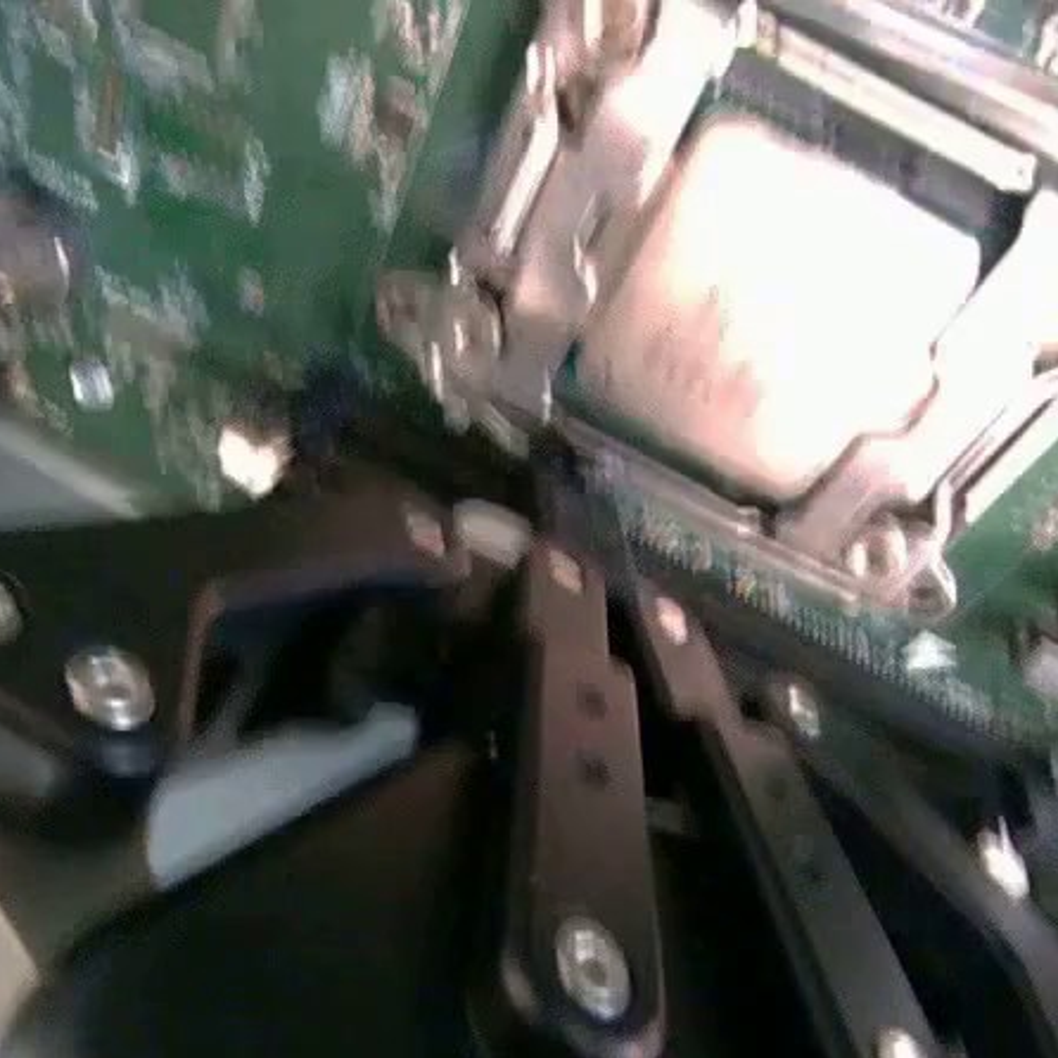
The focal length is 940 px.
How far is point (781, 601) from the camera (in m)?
0.16
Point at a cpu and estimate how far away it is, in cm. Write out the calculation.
Pixel: (776, 295)
Endpoints: (699, 463), (860, 172)
Apparent size = sqrt((860 - 699)**2 + (463 - 172)**2) = 333 px
Physical size ~ 4.4 cm
Depth = focal length * physical size / apparent size = 940 * 4.4 / 333 = 12.4 cm
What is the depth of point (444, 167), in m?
0.13
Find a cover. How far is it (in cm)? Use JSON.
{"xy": [527, 200], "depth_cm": 12.7}
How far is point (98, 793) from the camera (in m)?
0.07
